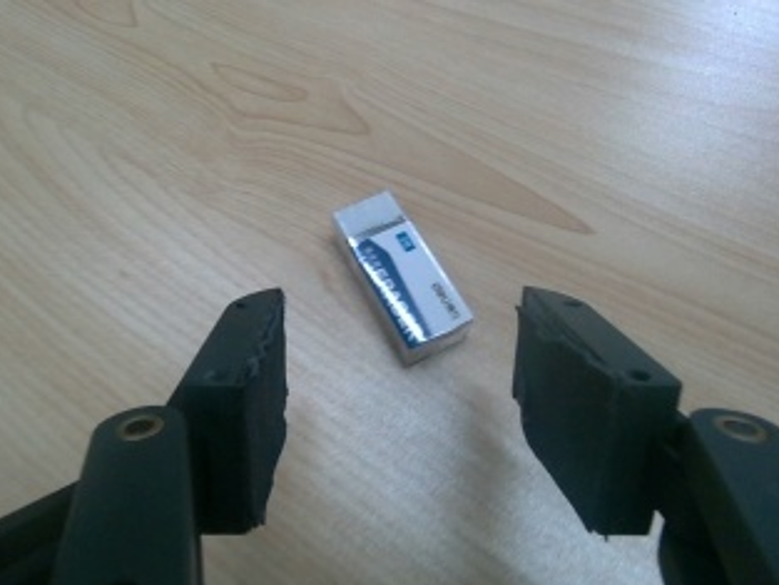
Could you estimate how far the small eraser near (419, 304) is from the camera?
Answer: Its depth is about 12.8 centimeters.
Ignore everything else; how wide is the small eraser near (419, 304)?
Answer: Close to 1.8 centimeters.
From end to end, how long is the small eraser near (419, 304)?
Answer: It measures roughly 4.3 centimeters.
